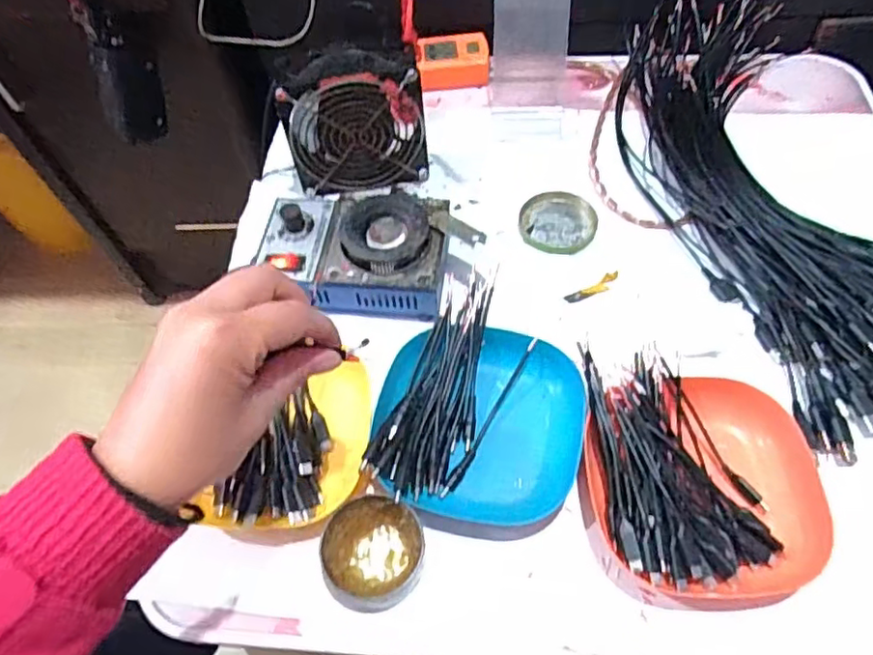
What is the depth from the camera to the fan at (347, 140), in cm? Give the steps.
Edge pixels: (286, 133), (424, 133)
Physical size parallel to the image plane ~ 12.2 cm
Size in the image = 424 - 286 = 138 px
Focal length ~ 620 px
Distance = focal length * physical size / size in the image = 620 * 12.2 / 138 = 54.8 cm
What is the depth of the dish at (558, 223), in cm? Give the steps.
Edge pixels: (518, 222), (598, 222)
Physical size parallel to the image plane ~ 7.0 cm
Size in the image = 598 - 518 = 80 px
Distance = focal length * physical size / size in the image = 620 * 7.0 / 80 = 54.2 cm
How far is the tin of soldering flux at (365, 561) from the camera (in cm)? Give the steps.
Edge pixels: (371, 494), (371, 613)
Physical size parallel to the image plane ~ 7.4 cm
Size in the image = 613 - 494 = 119 px
Distance = focal length * physical size / size in the image = 620 * 7.4 / 119 = 38.6 cm
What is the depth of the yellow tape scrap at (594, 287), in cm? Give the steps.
Edge pixels: (565, 301), (618, 272)
Physical size parallel to the image plane ~ 4.9 cm
Size in the image = sqrt((618 - 565)**2 + (301 - 272)**2) = 60 px
Distance = focal length * physical size / size in the image = 620 * 4.9 / 60 = 50.6 cm
